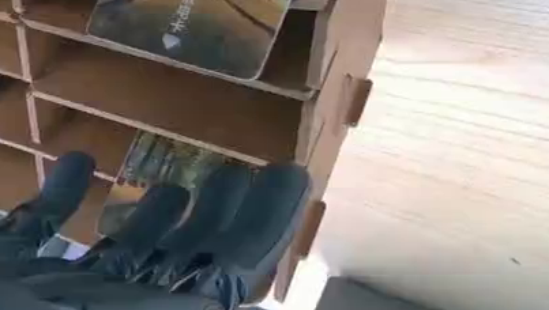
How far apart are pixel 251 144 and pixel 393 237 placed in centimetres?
26.0

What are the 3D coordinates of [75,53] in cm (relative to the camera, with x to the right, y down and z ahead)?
(-7.0, -3.6, 19.8)

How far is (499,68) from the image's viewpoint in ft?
0.843

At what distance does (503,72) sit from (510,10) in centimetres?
3.5

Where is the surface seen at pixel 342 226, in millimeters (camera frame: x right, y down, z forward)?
(46, 51, 431)

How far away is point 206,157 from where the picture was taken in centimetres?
19.4

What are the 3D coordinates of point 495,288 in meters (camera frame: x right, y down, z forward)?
(0.145, 0.090, 0.421)

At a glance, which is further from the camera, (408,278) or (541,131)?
(408,278)

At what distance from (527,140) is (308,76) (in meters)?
0.169

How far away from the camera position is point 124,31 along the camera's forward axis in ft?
0.503

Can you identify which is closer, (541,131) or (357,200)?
(541,131)

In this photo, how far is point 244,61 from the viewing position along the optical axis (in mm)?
145

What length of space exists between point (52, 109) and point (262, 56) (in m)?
0.098

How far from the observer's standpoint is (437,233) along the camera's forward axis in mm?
390

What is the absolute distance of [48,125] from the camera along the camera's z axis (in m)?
0.204

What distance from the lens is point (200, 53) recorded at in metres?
0.148

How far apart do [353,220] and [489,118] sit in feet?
0.506

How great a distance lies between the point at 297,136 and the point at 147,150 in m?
0.058

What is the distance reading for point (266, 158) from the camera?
17.5 centimetres

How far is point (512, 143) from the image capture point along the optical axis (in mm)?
293
